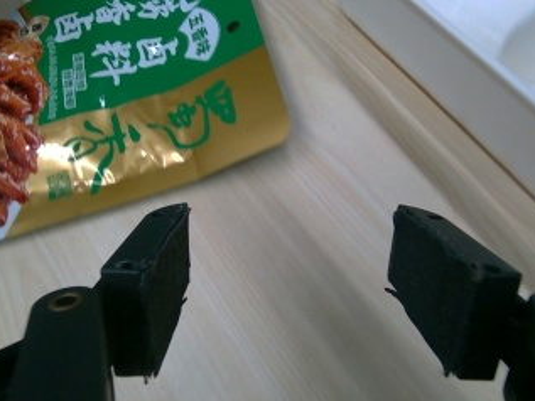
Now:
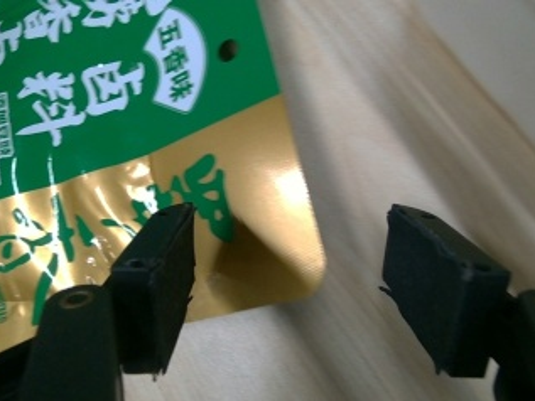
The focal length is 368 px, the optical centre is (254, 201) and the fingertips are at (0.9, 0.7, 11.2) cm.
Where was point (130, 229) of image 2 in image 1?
[168, 130]
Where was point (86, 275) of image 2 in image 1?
[132, 161]
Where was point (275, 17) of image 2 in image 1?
[260, 14]
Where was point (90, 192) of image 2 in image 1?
[138, 111]
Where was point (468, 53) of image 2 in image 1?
[369, 29]
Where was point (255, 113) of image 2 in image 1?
[250, 59]
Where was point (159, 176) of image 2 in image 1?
[187, 97]
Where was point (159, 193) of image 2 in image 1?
[187, 107]
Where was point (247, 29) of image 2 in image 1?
[245, 14]
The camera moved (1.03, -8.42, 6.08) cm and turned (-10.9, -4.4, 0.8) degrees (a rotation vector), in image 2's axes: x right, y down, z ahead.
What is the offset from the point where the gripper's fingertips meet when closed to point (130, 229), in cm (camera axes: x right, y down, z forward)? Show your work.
Same point in image 1: (168, 130)
Lens distortion: small
With the camera's turn undone = (168, 130) rotated by (10.9, 4.4, -0.8) degrees = (192, 56)
Shift in y = 56 − 229 = -173 px
Pixels from centre = 56 − 201 = -145 px
Depth = (focal length × move down − pixels from centre × move ahead) ÷ shift = (368 × (-8.42) − (-145) × 6.08) ÷ (-173) = (-3098.56 − (-881.6)) ÷ (-173) = -2216.96 ÷ (-173) = 12.8 cm
Right of the camera = (x − centre x) × depth ÷ focal length = (130 − 254) × 12.8 ÷ 368 = -4.3 cm
Down from the camera = (y − centre y) × depth ÷ focal length = (229 − 201) × 12.8 ÷ 368 = 1.0 cm
Offset = (right, down, depth) − fingertips = (-4.3, 1.0, 12.8) − (0.9, 0.7, 11.2) = (-5.2, 0.3, 1.6) cm
Between the fingers? no
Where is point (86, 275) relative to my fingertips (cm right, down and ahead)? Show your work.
Same point in image 1: (132, 161)
Lens distortion: small
With the camera's turn undone = (132, 161) rotated by (10.9, 4.4, -0.8) degrees = (158, 91)
Shift in y = 91 − 275 = -184 px
Pixels from centre = 91 − 201 = -110 px
Depth = (focal length × move down − pixels from centre × move ahead) ÷ shift = (368 × (-8.42) − (-110) × 6.08) ÷ (-184) = (-3098.56 − (-668.8)) ÷ (-184) = -2429.76 ÷ (-184) = 13.2 cm
Right of the camera = (x − centre x) × depth ÷ focal length = (86 − 254) × 13.2 ÷ 368 = -6.0 cm
Down from the camera = (y − centre y) × depth ÷ focal length = (275 − 201) × 13.2 ÷ 368 = 2.7 cm
Offset = (right, down, depth) − fingertips = (-6.0, 2.7, 13.2) − (0.9, 0.7, 11.2) = (-6.9, 2.0, 2.0) cm
Between the fingers? no
